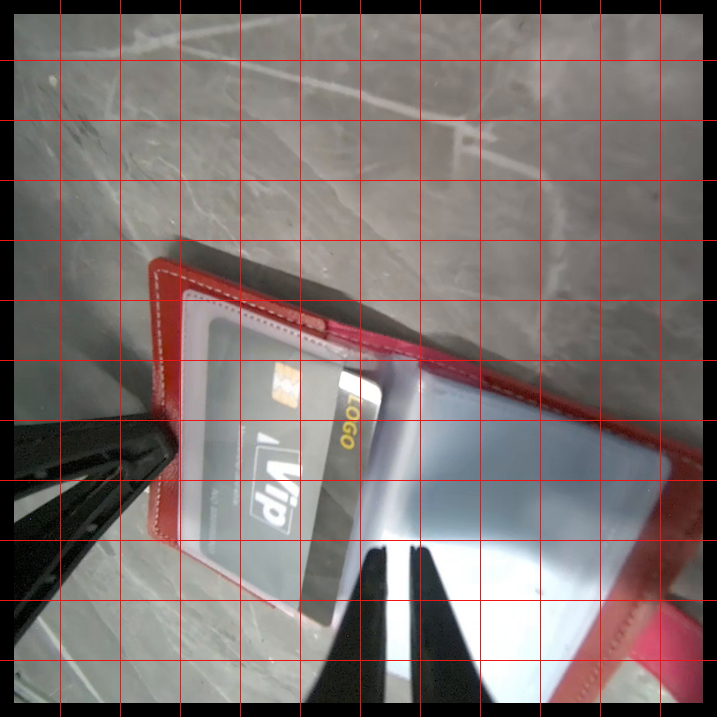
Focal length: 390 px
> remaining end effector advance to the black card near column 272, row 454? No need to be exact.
3 cm
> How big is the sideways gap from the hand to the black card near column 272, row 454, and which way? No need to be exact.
left: 4 cm
